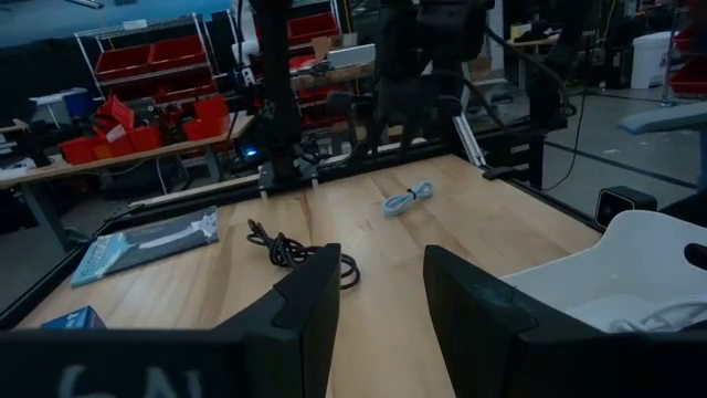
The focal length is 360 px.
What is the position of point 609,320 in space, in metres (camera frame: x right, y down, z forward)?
(0.216, 0.101, 0.302)

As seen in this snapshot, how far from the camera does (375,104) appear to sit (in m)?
0.473

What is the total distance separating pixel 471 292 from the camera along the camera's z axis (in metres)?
0.074

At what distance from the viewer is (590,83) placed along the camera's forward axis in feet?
14.827

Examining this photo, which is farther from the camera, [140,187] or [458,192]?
[140,187]

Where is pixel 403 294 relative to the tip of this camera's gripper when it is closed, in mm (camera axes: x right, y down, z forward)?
(41, 81, 277)

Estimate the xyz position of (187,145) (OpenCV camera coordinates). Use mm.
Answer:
(-989, -332, 2080)

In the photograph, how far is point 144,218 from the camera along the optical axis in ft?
2.401

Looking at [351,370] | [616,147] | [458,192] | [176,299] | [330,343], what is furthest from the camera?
[616,147]

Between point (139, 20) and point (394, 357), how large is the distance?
5.344 metres

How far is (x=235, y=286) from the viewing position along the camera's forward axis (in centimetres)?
45.2

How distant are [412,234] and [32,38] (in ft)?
18.936

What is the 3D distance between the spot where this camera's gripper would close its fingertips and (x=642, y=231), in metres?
0.315

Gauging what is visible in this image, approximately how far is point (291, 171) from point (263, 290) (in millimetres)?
352

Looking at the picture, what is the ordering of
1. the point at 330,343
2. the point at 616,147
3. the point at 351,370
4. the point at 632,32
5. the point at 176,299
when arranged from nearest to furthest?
1. the point at 330,343
2. the point at 351,370
3. the point at 176,299
4. the point at 616,147
5. the point at 632,32

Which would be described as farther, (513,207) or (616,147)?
(616,147)

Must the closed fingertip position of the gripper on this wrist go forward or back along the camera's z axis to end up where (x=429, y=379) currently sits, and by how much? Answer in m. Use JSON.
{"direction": "forward", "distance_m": 0.170}

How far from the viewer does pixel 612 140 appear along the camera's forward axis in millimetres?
3171

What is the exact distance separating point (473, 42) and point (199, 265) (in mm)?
470

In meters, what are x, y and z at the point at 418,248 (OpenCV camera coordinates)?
(0.081, 0.060, 0.469)

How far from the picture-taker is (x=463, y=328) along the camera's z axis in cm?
7.8

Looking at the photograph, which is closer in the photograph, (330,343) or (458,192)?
(330,343)

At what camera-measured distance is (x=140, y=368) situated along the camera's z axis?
0.034m

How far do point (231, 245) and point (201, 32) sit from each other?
15.298ft

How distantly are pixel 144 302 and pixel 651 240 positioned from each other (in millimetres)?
555

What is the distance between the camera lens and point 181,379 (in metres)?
0.034

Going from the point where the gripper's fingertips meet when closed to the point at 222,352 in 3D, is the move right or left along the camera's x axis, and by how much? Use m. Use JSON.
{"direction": "left", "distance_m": 0.023}
